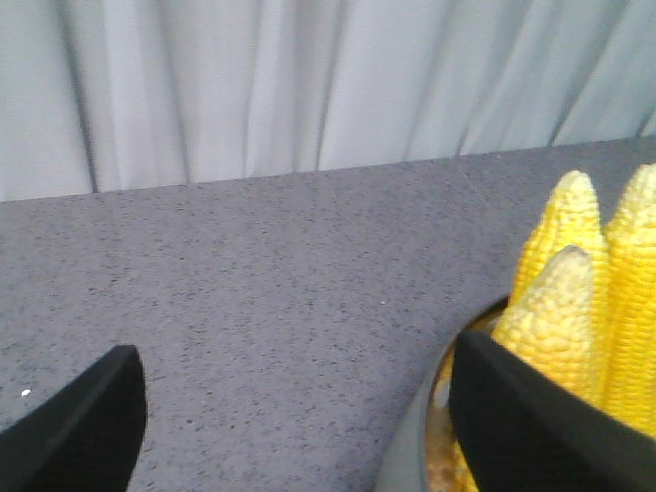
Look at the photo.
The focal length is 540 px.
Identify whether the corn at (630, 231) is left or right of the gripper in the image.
Right
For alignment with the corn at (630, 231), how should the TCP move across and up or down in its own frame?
Right 167 mm, then down 23 mm
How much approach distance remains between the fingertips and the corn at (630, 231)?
145 mm
